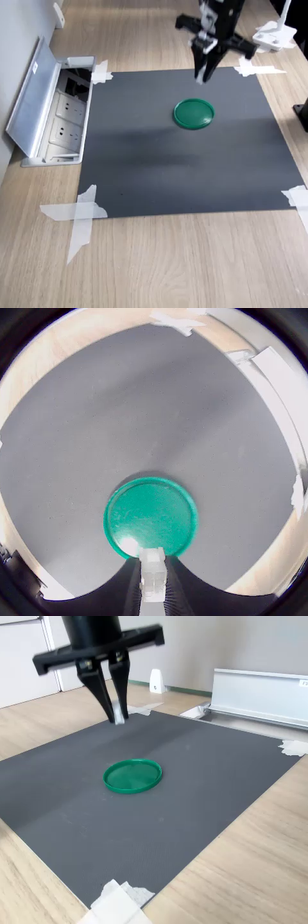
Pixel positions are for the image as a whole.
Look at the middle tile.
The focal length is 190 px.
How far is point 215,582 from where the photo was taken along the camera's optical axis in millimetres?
160

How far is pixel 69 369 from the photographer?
16.1 cm

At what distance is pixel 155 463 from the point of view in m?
0.164

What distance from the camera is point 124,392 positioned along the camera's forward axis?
0.549 feet

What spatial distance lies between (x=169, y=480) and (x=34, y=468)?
0.141 meters

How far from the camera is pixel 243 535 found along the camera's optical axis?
0.170 meters

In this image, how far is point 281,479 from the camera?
18.7 cm

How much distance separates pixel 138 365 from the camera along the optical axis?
0.566 ft

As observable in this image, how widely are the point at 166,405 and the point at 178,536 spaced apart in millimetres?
127

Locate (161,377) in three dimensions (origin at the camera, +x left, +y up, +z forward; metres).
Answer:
(-0.007, 0.091, 0.174)

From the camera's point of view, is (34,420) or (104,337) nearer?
(34,420)

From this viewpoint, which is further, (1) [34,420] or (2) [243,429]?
(2) [243,429]

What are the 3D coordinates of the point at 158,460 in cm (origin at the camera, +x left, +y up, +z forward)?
(-0.4, 0.1, 16.5)

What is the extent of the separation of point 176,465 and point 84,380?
0.445 ft

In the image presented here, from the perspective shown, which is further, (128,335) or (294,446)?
(294,446)

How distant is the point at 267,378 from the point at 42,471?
374 mm

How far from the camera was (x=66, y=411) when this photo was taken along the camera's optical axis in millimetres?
157
